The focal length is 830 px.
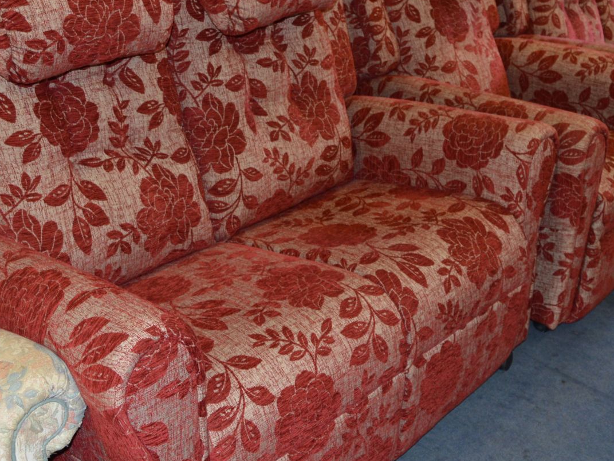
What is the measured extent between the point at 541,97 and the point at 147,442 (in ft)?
6.13

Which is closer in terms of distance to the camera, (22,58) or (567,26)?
(22,58)

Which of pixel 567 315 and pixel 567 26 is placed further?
pixel 567 26

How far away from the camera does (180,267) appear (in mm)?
1676

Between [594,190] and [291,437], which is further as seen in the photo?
[594,190]

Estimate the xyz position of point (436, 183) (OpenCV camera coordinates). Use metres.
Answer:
(0.31, -0.11, 2.02)

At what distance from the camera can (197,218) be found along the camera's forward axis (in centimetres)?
172

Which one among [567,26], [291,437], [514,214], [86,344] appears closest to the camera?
[86,344]

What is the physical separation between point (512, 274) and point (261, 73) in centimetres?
73

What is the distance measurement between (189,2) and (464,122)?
2.30 ft

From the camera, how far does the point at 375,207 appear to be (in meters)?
1.93

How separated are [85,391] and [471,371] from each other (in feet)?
3.19

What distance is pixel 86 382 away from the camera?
112cm

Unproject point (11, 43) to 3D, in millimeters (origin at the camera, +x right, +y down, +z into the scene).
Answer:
(-497, -314, 1400)

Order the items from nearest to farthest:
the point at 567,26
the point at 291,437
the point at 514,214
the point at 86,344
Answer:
the point at 86,344, the point at 291,437, the point at 514,214, the point at 567,26

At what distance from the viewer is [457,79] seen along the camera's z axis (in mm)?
2381

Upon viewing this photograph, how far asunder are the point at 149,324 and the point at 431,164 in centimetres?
106

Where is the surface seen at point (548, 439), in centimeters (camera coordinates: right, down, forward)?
(54, 46, 187)

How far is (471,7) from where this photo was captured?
2.49 m

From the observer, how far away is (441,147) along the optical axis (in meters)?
2.00

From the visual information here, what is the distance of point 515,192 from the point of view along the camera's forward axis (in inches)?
74.6

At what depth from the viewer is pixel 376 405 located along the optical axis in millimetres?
1548

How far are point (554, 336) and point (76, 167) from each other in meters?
1.35
